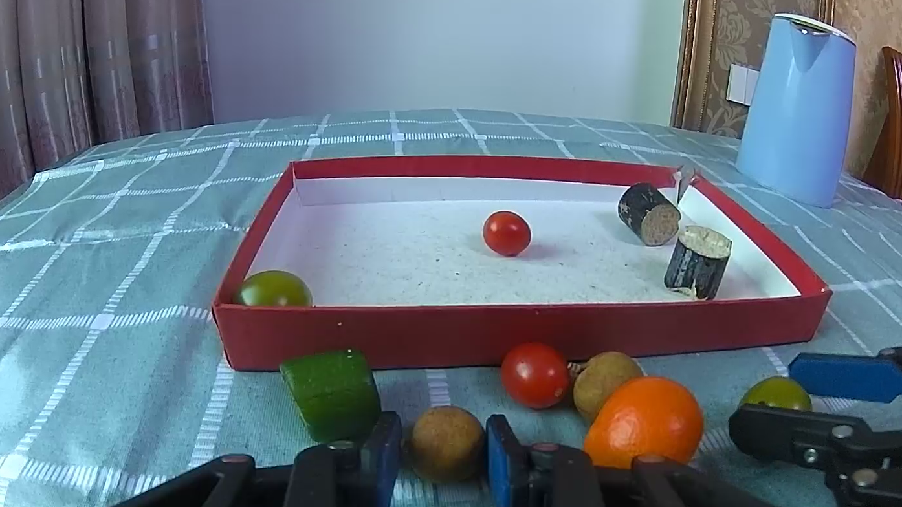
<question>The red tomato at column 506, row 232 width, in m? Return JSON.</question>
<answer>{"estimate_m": 0.028}</answer>
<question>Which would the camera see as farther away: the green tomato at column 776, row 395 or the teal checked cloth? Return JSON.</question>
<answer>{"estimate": "teal checked cloth"}</answer>
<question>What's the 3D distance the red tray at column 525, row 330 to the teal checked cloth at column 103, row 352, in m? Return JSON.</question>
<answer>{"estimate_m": 0.200}</answer>
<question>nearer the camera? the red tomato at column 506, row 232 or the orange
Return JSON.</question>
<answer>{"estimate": "orange"}</answer>
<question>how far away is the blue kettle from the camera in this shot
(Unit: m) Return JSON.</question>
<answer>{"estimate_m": 0.421}</answer>
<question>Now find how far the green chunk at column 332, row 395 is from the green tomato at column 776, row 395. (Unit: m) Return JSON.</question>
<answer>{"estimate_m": 0.164}</answer>
